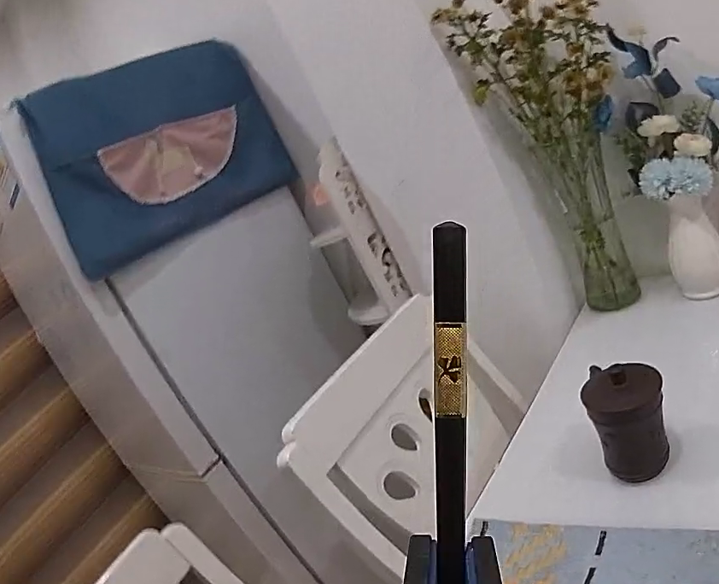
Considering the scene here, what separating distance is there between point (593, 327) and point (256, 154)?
751mm

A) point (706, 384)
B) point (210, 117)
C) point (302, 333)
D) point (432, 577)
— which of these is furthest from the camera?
point (302, 333)

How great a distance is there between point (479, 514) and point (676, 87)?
2.226ft

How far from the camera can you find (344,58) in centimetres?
77.8

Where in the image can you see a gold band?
(451, 370)

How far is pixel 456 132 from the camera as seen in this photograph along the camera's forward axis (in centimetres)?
73.9

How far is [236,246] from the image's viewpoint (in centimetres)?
104.6

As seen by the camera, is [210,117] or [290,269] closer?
[210,117]

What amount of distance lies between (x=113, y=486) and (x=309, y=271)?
815mm

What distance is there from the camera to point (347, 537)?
51.1 cm

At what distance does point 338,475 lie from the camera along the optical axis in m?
0.535

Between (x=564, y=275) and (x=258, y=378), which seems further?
(x=258, y=378)

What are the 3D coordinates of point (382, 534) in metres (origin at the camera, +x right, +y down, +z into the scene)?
(0.021, 0.261, 0.528)

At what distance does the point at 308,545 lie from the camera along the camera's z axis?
3.348ft

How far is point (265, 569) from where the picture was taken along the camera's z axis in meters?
0.984

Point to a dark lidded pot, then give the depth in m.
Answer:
[627, 425], 0.410 m

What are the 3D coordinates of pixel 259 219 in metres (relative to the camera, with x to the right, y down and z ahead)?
(-0.211, -0.159, 1.095)

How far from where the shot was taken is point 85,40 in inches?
52.35

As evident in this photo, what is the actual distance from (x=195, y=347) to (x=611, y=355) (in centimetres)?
71.2
